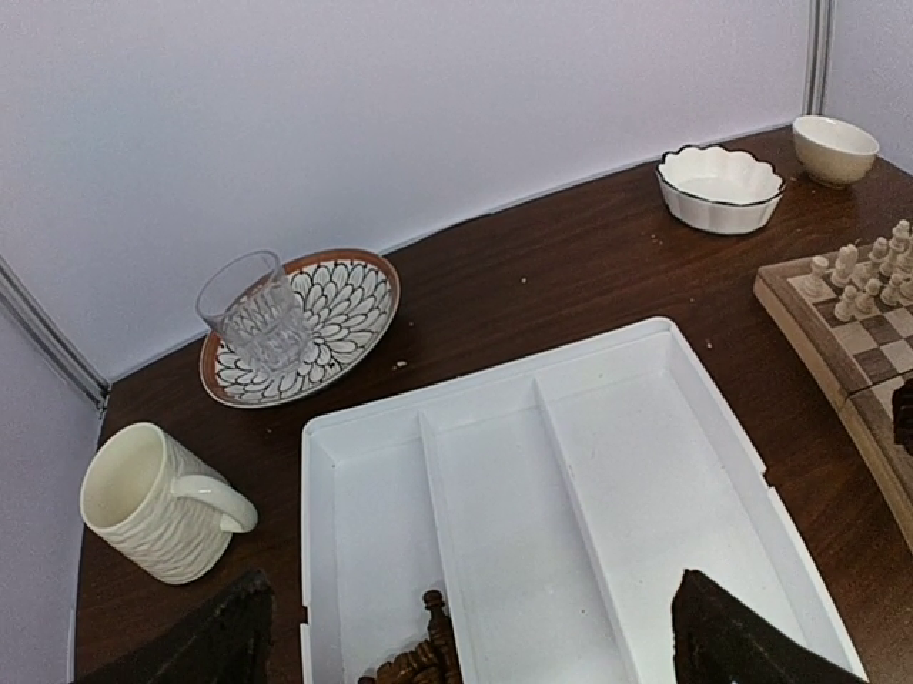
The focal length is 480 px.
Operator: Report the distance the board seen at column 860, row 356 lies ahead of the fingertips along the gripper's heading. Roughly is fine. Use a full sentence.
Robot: Moving straight along its axis, the tool tip reaches the level of the board after 7 inches.
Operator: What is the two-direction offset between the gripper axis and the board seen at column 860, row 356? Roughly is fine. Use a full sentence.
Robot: Aligning the claw with the board seen at column 860, row 356 in the tool frame takes 11 inches right and 1 inch down.
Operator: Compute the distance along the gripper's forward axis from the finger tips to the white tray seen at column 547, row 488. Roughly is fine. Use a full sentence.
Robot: The gripper's remaining advance to be level with the white tray is 7 inches.
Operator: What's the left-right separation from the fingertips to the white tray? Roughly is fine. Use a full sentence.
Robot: To line the gripper up with the white tray, it needs to move 2 inches right.
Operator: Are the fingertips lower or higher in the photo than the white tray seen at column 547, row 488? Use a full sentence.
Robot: The fingertips are lower in the photo.
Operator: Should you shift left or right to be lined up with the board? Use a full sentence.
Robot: Aligning the TCP with the board requires a shift to the right.
